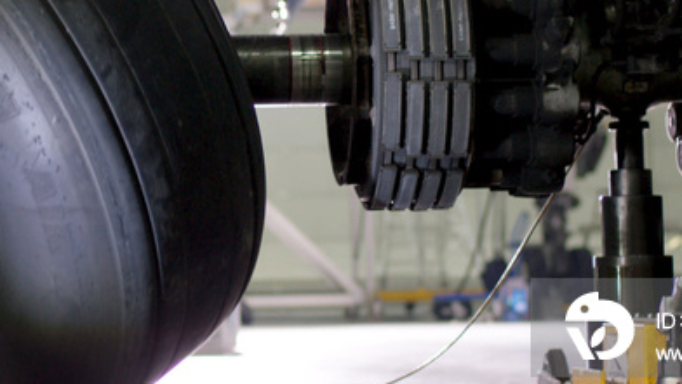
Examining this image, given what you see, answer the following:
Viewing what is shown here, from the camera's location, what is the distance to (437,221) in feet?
36.7

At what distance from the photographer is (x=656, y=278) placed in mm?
1946

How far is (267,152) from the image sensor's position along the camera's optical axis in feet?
35.5

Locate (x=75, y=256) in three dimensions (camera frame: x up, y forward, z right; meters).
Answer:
(-0.08, 1.28, -0.34)

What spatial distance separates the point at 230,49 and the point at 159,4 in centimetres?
14

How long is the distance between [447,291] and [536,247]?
96 cm

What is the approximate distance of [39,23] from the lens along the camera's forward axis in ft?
3.87

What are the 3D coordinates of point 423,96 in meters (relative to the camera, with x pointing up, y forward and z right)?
(0.16, 1.65, 0.13)

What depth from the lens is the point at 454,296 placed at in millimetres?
8858

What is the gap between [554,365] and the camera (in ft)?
7.54

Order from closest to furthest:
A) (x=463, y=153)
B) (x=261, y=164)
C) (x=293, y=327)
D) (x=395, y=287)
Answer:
(x=261, y=164) < (x=463, y=153) < (x=293, y=327) < (x=395, y=287)

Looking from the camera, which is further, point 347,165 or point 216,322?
point 347,165

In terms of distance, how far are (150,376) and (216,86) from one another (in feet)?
1.43

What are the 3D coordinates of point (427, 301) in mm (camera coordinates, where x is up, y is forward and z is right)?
(-1026, 9652, 801)

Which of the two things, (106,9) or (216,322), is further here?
(216,322)

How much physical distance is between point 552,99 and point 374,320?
293 inches

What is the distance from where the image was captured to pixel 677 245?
10769 millimetres

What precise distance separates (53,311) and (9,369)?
183 mm

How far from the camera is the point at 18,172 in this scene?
1.26 metres

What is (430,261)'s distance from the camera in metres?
11.2

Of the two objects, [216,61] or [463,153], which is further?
[463,153]

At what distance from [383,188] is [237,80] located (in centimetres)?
48

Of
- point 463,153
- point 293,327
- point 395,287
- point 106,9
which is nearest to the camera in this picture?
point 106,9
